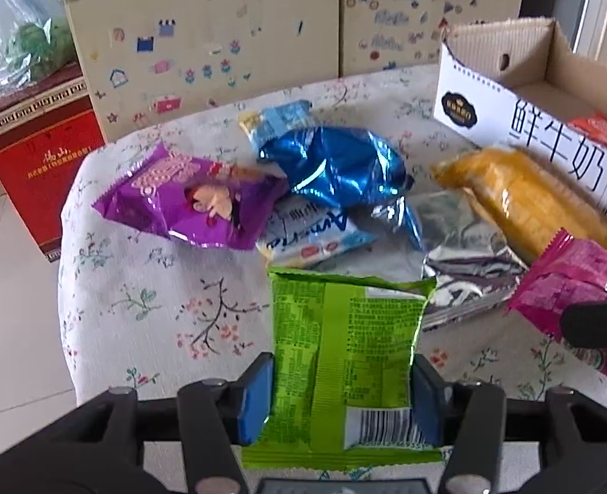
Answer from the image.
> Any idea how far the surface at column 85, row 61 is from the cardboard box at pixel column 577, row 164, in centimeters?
43.1 cm.
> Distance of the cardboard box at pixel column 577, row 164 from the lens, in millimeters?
248 mm.
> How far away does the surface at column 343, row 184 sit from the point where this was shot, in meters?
0.243 m.
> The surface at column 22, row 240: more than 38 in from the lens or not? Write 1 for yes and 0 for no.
0
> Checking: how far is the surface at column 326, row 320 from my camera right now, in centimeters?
15.1 cm.
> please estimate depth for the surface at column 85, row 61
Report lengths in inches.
13.6 in.
